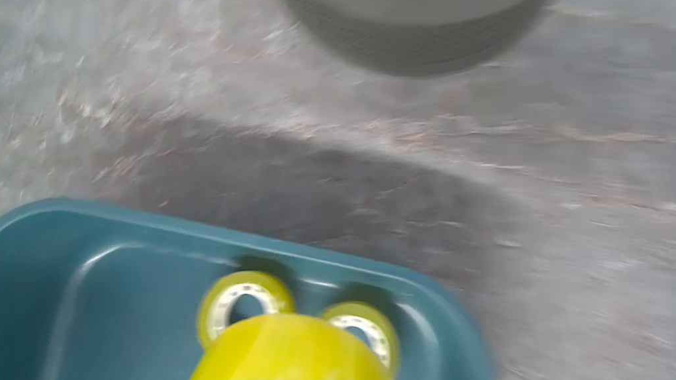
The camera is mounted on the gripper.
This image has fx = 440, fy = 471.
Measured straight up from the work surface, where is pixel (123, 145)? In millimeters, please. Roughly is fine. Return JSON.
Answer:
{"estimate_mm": 0}
